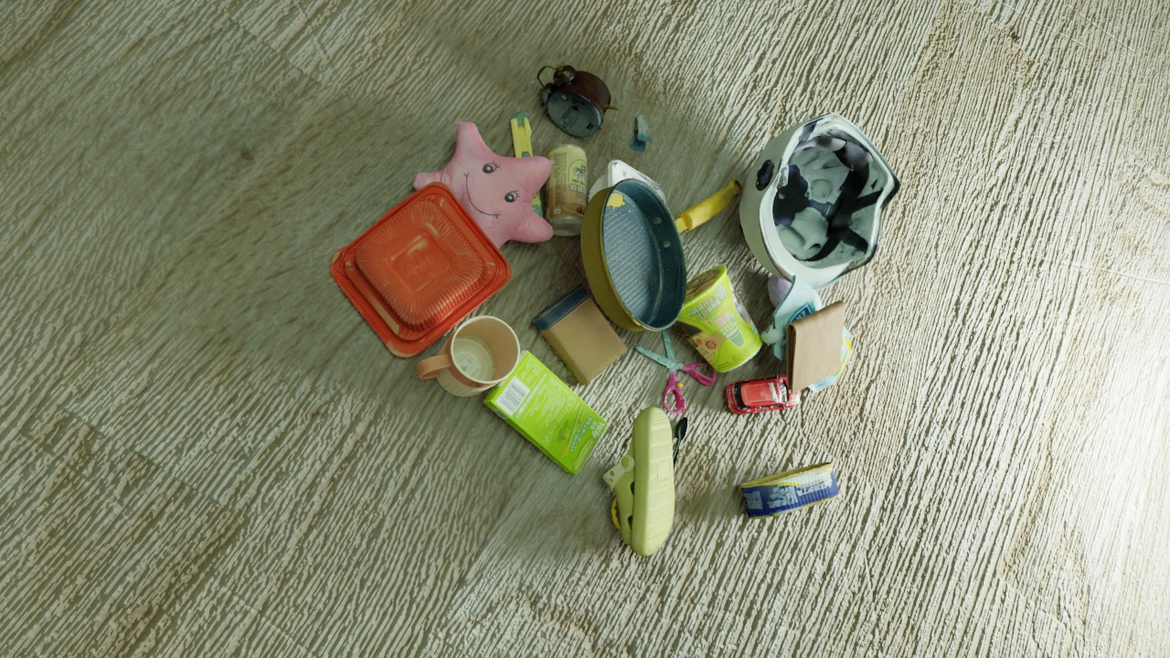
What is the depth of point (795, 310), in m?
1.200
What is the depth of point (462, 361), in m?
0.982
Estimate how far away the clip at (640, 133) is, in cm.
126.3
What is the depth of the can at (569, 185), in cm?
116.4
